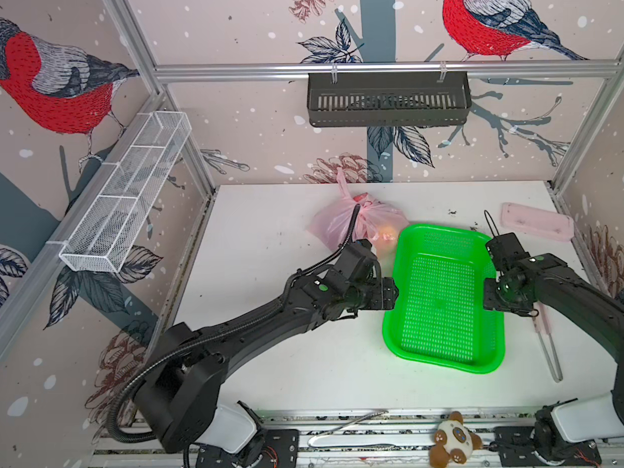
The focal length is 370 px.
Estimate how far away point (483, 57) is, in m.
0.970
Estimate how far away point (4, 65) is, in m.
0.594
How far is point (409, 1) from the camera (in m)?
0.874
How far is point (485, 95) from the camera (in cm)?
105.3
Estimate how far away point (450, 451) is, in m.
0.721
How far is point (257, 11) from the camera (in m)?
0.883
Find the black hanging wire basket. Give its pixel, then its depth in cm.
(334, 99), 97.4 cm
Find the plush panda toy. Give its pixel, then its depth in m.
(454, 440), 0.730 m
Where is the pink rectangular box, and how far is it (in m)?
(545, 222), 1.106 m
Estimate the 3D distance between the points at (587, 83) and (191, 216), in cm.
125.2
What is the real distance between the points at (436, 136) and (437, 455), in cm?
85.5
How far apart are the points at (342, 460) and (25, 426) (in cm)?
55.2
